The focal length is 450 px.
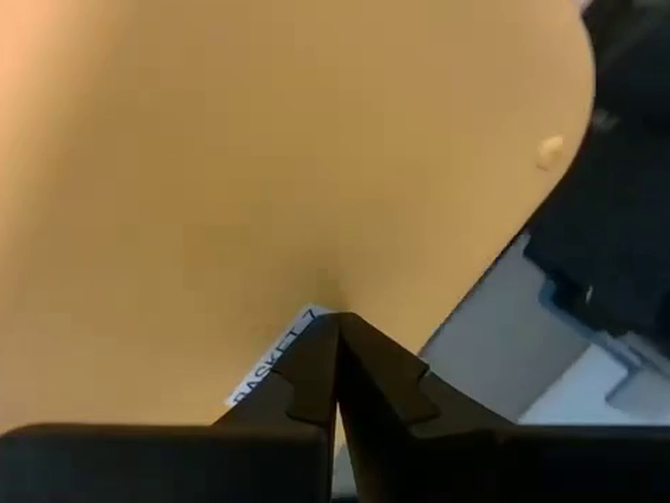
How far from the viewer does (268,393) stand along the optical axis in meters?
0.065

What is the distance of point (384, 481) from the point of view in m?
0.067

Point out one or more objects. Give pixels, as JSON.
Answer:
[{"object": "white label", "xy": [279, 345]}]

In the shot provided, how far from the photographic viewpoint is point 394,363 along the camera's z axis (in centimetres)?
7.7

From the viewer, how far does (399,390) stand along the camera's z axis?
0.222ft

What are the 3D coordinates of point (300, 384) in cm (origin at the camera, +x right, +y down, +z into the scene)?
(-0.5, 2.0, 6.8)

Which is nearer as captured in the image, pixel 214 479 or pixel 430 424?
pixel 214 479

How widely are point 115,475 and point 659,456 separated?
0.043 meters

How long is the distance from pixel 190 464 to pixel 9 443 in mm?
14

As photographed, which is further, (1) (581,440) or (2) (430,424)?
(2) (430,424)

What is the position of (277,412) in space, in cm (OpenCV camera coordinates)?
(-0.8, 2.1, 6.0)

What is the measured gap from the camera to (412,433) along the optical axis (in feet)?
0.186

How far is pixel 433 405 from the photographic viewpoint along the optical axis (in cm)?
6.3

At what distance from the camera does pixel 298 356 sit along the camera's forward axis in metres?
0.078

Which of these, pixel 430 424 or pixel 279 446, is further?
pixel 430 424

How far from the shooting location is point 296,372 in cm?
7.2
